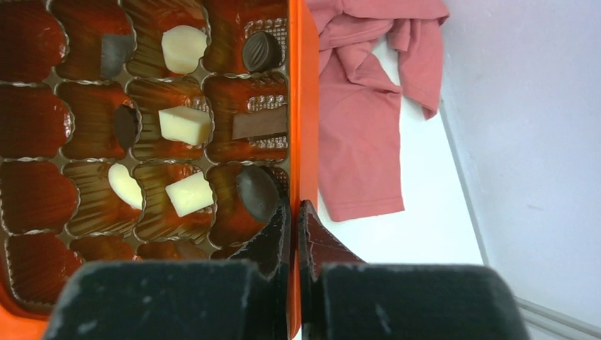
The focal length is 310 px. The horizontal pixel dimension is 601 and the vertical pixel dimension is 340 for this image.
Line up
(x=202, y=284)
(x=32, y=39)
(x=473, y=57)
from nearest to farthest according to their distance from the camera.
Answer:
(x=202, y=284) < (x=32, y=39) < (x=473, y=57)

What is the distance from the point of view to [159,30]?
176 millimetres

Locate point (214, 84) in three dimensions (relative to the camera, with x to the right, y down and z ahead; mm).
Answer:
(-46, -48, 168)

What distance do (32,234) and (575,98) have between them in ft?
1.706

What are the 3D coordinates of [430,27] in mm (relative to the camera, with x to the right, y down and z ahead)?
(172, -187, 396)

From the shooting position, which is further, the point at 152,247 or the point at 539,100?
the point at 539,100

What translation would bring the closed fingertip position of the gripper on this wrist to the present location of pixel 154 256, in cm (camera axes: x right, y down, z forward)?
(-8.4, 3.4, 3.2)

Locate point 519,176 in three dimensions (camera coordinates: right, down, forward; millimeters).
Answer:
(323, 7, 444)

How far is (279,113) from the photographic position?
0.171 metres

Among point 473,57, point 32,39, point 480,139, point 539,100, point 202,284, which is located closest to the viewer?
point 202,284

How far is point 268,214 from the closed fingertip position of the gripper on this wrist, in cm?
2.2

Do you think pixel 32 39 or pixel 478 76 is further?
pixel 478 76

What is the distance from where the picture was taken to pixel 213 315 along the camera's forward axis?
0.031 m

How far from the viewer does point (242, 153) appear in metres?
0.181

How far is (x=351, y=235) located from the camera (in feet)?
1.282

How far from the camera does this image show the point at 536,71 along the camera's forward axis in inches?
14.48

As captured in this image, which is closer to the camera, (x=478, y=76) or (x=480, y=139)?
(x=478, y=76)

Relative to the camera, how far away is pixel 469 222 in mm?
507

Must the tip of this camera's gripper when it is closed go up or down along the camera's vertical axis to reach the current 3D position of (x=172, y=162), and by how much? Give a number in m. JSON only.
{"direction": "up", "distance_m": 0.022}

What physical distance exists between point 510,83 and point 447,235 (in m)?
0.235

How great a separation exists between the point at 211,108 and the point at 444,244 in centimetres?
44.1

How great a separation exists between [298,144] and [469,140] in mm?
444

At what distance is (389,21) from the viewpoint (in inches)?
13.95

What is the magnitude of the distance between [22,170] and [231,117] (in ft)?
0.400

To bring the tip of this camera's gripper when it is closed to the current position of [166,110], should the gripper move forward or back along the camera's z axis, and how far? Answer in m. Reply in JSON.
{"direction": "forward", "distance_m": 0.028}

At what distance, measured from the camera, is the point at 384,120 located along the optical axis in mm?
404

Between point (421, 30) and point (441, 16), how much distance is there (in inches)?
1.23
